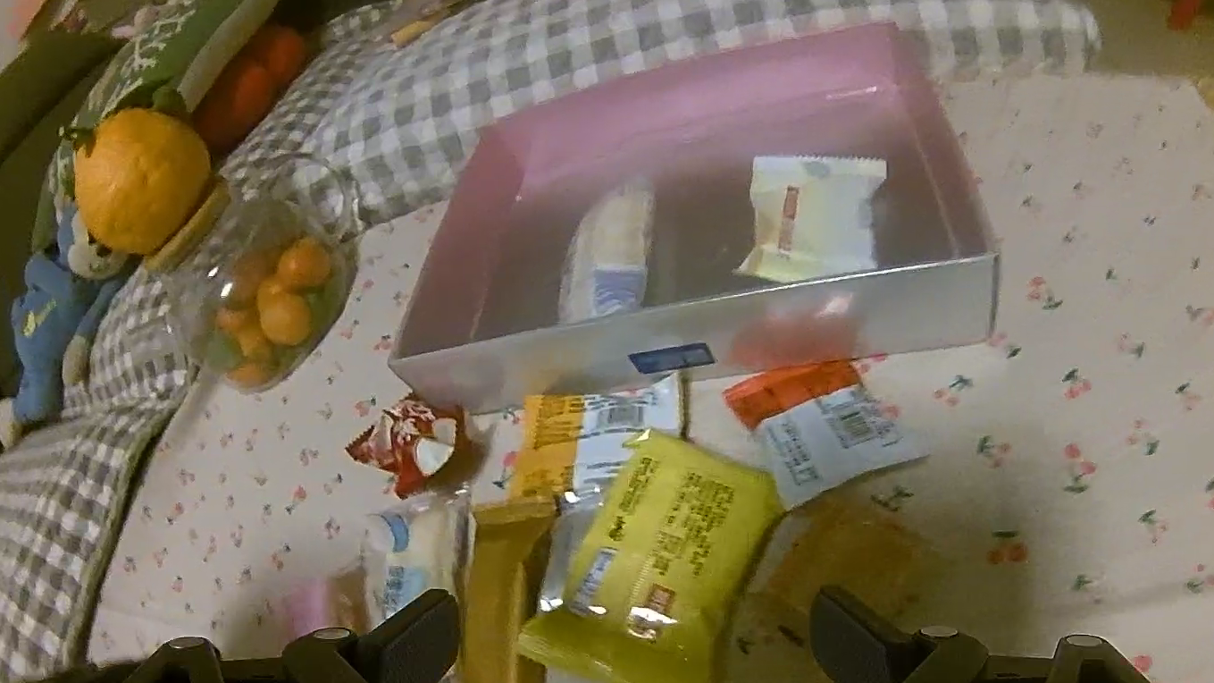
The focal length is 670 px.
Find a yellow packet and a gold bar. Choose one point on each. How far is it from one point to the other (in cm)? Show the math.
Yellow packet: at (661, 572), depth ≈ 20.2 cm
Gold bar: at (500, 618), depth ≈ 23.6 cm
Offset across the image ≈ 6.3 cm
Depth offset = 23.6 - 20.2 = 3.4 cm
Straight-line distance = sqrt(offset across the image^2 + depth offset^2) = sqrt(6.3^2 + 3.4^2) = 7.2 cm
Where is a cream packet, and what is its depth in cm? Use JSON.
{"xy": [803, 218], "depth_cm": 26.8}
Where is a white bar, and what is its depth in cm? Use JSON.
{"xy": [607, 250], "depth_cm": 29.5}
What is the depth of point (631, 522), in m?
0.213
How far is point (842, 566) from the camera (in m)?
0.188
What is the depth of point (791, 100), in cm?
34.7
